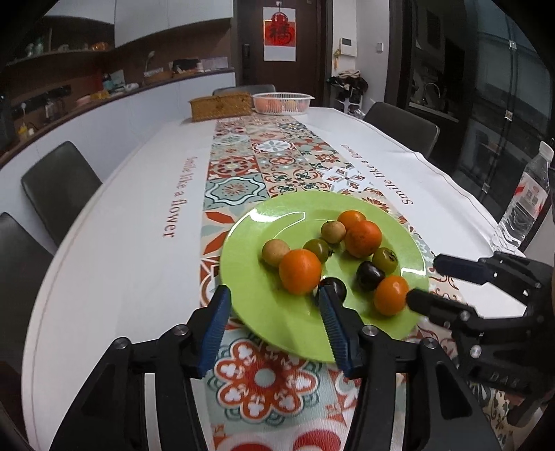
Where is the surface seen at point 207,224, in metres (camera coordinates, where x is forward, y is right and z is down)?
(0.268, -0.088, -0.014)

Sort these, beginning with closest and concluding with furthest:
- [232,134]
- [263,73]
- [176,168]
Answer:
[176,168]
[232,134]
[263,73]

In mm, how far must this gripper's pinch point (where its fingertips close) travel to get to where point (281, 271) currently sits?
49

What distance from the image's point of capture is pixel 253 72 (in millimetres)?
1667

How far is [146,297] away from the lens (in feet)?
0.610

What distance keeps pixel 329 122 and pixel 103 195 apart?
73.0cm

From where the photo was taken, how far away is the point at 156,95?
1250mm

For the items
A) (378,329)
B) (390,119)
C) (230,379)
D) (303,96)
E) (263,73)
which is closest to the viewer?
(378,329)

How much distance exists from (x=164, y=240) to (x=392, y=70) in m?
1.978

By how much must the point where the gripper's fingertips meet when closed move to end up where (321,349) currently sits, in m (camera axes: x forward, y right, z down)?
(0.007, 0.034, 0.049)

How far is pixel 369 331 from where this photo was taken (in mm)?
77

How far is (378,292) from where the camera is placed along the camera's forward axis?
156 mm

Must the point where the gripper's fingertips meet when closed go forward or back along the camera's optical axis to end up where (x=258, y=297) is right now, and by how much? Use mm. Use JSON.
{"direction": "forward", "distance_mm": 47}

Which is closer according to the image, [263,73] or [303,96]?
[303,96]

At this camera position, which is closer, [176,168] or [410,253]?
[410,253]

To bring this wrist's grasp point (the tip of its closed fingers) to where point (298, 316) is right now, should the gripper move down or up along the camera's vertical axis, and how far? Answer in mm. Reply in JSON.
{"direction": "down", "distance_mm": 33}

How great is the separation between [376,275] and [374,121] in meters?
0.762

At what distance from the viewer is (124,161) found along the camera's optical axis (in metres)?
0.492

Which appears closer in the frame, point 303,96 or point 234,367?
point 234,367

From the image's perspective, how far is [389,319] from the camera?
155 millimetres

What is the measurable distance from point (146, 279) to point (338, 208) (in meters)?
0.248

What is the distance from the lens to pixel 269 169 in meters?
0.378

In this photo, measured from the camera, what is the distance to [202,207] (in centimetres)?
29.5

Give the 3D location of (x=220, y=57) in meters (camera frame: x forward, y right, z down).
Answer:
(1.331, -0.478, -1.559)

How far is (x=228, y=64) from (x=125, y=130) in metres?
1.038

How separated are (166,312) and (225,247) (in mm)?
89

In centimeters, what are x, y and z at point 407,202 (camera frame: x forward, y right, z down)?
(30.8, 22.3, -5.5)
